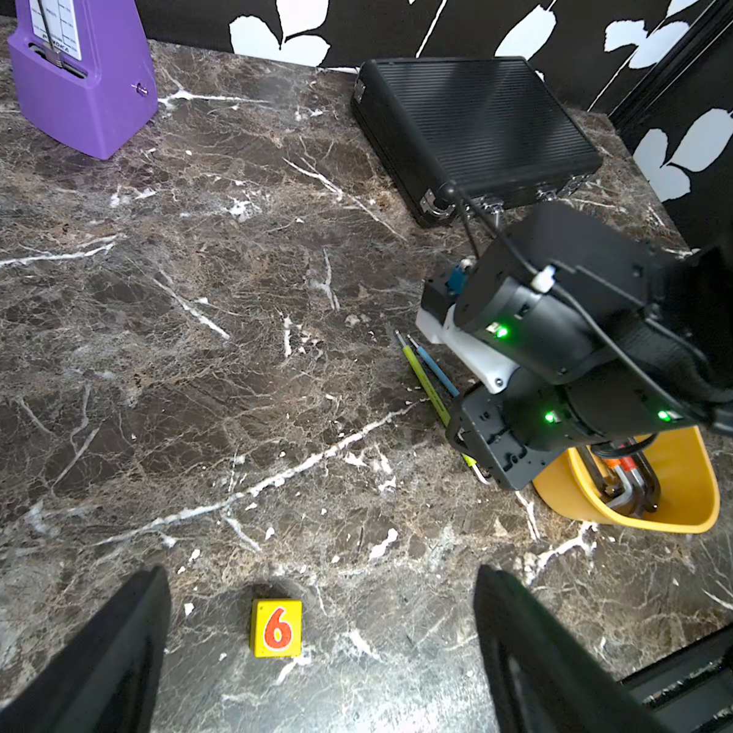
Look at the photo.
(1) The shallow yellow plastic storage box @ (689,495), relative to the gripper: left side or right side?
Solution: right
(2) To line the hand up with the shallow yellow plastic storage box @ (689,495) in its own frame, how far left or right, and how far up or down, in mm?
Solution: right by 333, down by 189
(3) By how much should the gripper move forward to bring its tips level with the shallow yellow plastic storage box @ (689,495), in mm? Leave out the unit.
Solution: 222
